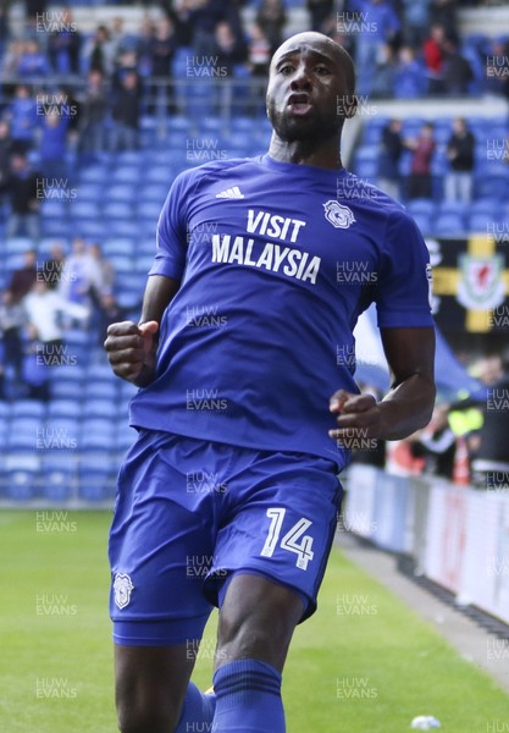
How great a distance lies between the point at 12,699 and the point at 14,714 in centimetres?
42

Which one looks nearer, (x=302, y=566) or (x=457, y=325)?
(x=302, y=566)

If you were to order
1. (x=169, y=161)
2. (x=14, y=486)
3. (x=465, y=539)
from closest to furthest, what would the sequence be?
(x=465, y=539)
(x=14, y=486)
(x=169, y=161)

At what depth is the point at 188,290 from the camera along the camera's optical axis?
15.9ft

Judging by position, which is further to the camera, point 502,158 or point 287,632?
point 502,158

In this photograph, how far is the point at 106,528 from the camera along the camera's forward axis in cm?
1888

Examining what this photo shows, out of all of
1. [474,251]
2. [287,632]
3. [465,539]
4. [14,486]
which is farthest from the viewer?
[14,486]

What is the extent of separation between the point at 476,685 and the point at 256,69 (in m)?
18.9

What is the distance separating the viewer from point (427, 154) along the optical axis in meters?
24.1

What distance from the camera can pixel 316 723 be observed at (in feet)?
23.9

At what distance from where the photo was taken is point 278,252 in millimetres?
4711

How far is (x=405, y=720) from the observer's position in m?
7.43

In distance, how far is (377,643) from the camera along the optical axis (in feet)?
33.1

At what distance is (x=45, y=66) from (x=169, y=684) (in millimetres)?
23271

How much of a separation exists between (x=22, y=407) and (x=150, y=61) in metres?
6.72

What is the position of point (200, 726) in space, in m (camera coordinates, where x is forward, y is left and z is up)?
(4.97, 0.16, -1.06)

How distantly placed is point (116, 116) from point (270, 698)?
2244 centimetres

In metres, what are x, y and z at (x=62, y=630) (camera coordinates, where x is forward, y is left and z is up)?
(10.41, 1.18, -1.63)

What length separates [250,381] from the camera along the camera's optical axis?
4582mm

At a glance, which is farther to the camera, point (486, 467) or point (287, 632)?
point (486, 467)

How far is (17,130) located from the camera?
83.9 feet

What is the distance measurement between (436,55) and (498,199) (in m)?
3.02

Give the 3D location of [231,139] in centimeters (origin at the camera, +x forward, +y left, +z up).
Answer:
(2602, 36, 348)
